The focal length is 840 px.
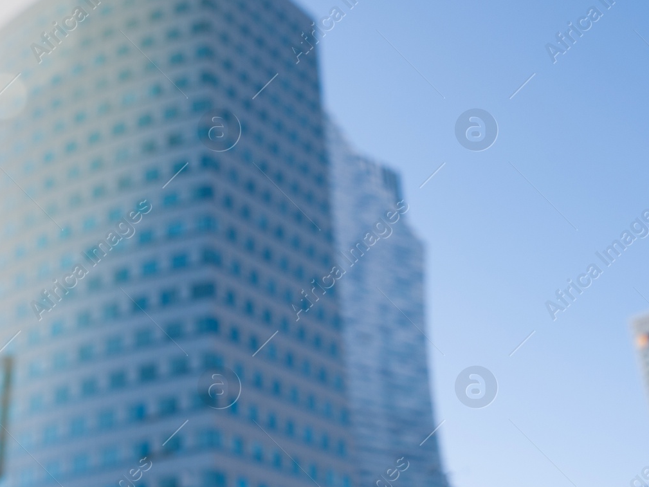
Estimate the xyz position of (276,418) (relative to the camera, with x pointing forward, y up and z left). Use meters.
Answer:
(71.63, -15.01, 4.15)

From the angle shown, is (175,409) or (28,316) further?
(28,316)

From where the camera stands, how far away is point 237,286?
2908 inches

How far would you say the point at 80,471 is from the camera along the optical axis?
68374mm

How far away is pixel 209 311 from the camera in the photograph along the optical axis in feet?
230

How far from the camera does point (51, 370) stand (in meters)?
74.9

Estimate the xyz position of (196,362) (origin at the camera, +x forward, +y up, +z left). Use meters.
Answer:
(68.21, -9.69, 10.42)

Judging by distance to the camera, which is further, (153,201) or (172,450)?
(153,201)

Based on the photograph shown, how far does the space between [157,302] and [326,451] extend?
20.5m

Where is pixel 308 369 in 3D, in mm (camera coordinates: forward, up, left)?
(77742, -11742, 1508)

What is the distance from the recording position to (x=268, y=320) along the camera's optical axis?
7568 centimetres

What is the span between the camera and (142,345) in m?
70.7

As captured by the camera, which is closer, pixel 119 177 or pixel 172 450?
pixel 172 450

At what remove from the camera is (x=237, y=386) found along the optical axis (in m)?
69.1

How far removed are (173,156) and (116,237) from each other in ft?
30.0

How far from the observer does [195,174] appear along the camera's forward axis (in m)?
76.9

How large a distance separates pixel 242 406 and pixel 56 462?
16.5m

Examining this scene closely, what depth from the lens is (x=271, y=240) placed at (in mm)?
80129

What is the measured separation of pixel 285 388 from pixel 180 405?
1068 centimetres

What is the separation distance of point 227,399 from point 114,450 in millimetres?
9921

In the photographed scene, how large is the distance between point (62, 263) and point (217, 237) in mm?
16164
